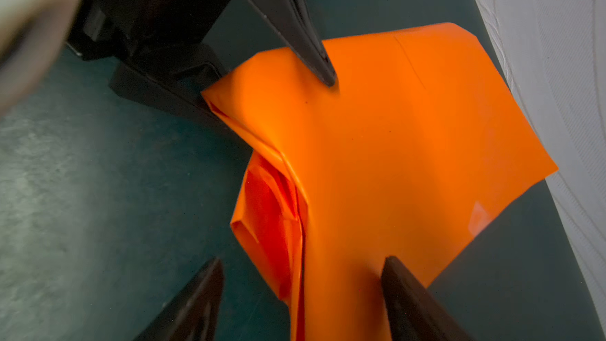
- After going 4 in forward, am I still short of the orange paper @ (390, 161)? Write 1 for yes and 0 for no.
- 0
- Determine the lateral and vertical displacement of the end effector required to align it with the orange paper @ (390, 161) in the gripper frame. (in inches) Use a full sentence.
- The gripper is lined up with the orange paper @ (390, 161) once it moves 2.1 in to the right and 0.8 in up.
